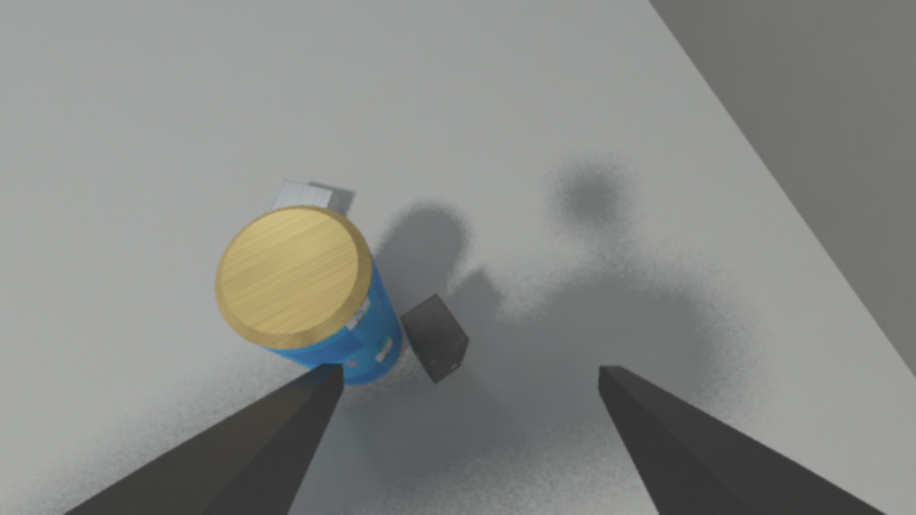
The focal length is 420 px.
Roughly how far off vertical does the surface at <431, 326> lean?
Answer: 90 deg
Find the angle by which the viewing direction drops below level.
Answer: 68 deg
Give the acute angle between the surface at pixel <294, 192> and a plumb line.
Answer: 90 deg
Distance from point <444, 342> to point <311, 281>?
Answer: 7 cm
